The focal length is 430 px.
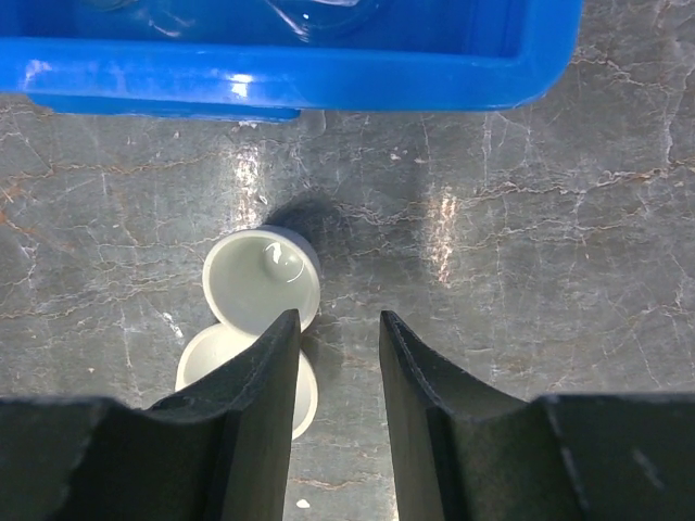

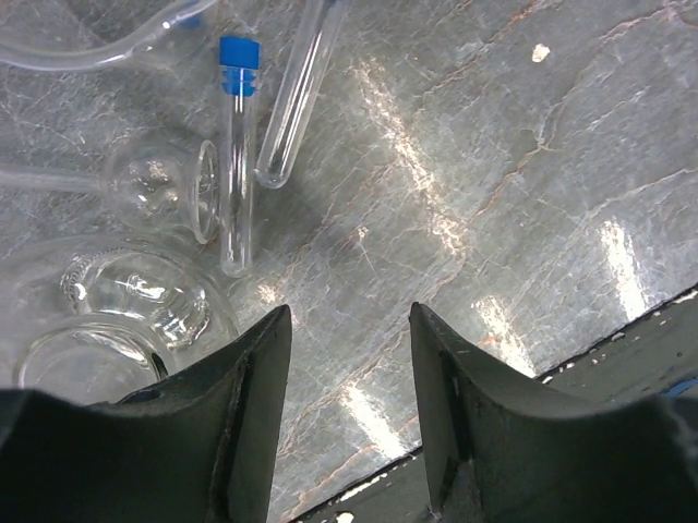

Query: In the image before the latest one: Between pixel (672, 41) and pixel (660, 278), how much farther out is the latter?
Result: 25 mm
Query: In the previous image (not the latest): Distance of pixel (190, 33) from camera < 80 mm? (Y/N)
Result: N
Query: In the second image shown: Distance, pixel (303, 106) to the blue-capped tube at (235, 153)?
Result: 31 mm
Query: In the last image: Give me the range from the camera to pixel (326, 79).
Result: 154 mm
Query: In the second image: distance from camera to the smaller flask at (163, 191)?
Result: 157 mm
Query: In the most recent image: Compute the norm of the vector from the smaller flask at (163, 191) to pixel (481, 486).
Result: 142 mm
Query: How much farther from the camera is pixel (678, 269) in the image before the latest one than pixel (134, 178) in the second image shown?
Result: 25 mm
